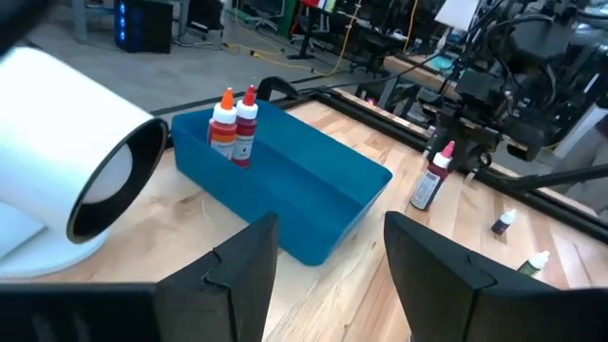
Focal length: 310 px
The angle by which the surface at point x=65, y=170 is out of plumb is 34°.
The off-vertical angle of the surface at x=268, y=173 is 89°.
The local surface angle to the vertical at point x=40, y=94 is 46°.
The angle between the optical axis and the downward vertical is 59°.
